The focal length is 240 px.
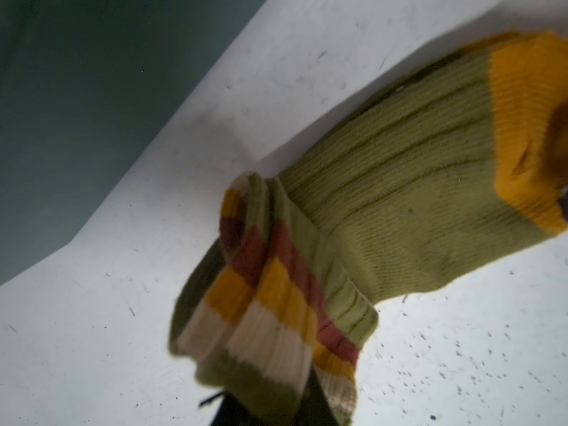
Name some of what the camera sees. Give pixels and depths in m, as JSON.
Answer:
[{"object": "socks", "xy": [393, 192], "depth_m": 0.099}]

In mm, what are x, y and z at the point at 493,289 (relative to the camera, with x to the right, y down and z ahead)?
(101, 34, 121)

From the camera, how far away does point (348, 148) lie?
0.096m

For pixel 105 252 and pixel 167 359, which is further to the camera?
pixel 167 359

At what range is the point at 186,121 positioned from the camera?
0.377ft

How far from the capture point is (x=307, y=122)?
0.106 m

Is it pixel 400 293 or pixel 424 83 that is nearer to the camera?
pixel 424 83

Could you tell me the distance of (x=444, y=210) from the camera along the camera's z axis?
3.94 inches

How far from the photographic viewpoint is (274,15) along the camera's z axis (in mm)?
93

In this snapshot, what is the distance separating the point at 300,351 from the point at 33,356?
1.077ft

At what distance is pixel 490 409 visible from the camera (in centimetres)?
15.0

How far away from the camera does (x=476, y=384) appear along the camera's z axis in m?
0.145

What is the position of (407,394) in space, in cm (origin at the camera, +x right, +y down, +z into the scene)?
(7.8, 10.7, 15.8)

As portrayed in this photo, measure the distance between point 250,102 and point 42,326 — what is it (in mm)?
273

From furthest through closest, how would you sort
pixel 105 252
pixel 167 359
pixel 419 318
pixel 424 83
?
pixel 167 359 → pixel 105 252 → pixel 419 318 → pixel 424 83

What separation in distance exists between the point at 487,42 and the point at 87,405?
405 millimetres

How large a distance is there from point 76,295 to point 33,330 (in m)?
0.088

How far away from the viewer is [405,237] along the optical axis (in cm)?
10.7
